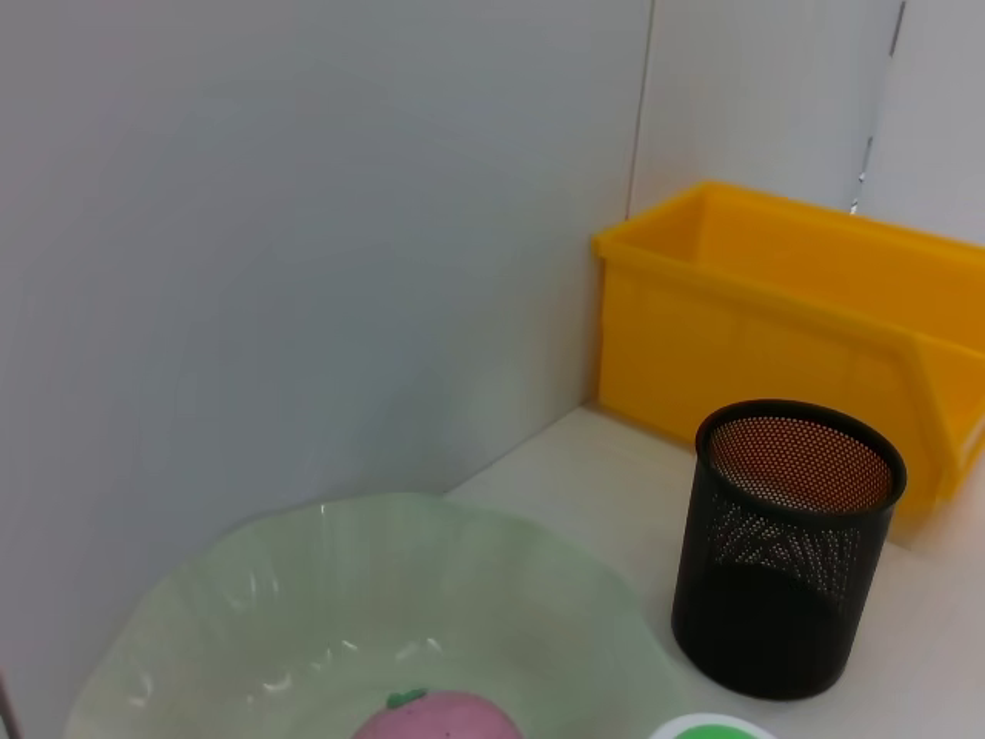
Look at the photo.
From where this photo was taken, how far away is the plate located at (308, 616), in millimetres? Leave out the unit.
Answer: 409
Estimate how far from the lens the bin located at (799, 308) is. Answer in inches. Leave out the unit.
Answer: 18.9
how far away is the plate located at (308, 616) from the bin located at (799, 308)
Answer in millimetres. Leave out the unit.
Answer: 283
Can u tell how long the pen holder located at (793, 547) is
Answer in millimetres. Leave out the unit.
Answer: 130
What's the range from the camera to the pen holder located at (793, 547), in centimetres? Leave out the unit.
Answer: 36.6
